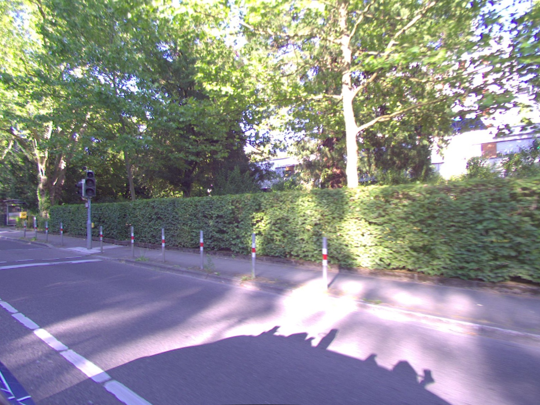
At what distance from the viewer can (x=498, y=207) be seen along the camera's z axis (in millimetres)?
5786

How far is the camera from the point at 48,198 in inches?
1049

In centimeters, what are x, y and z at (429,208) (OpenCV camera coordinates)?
(334, 12, 711)

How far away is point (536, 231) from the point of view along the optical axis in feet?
18.6

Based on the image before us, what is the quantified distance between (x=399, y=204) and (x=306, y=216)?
7.14ft

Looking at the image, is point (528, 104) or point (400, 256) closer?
point (400, 256)

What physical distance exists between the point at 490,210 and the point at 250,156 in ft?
68.1

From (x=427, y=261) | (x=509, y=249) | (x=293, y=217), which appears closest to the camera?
(x=509, y=249)

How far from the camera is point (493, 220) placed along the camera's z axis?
586 cm

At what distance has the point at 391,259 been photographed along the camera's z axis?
22.9 ft

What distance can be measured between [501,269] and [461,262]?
597mm

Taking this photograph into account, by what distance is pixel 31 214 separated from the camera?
27.7 meters

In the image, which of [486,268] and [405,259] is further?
[405,259]

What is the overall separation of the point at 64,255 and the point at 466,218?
42.9 ft

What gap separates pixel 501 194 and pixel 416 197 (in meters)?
1.35

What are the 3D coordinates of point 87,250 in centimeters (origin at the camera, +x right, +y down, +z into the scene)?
(-750, 193, 1373)

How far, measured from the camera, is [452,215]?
6260 mm

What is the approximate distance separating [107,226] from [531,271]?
51.4 feet

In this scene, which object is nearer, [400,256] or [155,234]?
[400,256]

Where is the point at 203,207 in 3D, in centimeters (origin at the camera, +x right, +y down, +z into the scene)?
(-214, 15, 1085)

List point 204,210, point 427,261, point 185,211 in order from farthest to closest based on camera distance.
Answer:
point 185,211, point 204,210, point 427,261

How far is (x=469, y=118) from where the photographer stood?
12.3m

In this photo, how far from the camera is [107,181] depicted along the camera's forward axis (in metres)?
38.8
